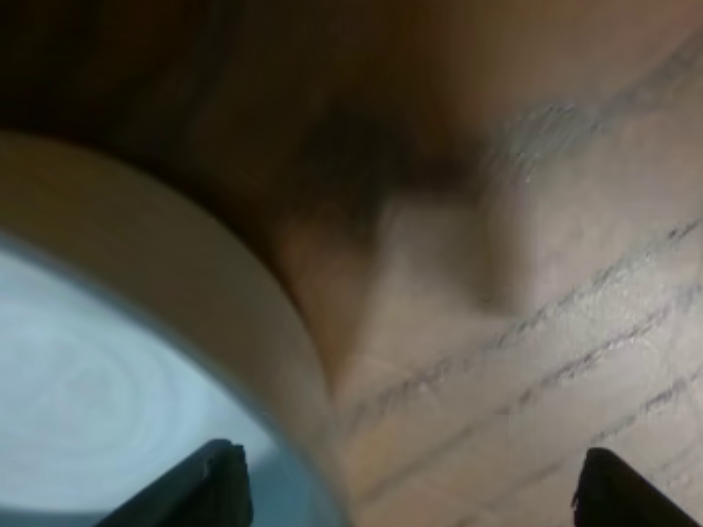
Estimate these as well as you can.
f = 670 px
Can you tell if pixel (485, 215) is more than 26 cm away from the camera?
No

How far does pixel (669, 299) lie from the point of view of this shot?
Around 10.9 cm

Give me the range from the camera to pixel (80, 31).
Around 9.5 cm

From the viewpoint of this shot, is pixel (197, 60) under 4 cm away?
No

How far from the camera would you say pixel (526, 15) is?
Around 9.0 cm

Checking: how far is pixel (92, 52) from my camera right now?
Around 9.7 cm

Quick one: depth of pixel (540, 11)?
Around 9.0 cm

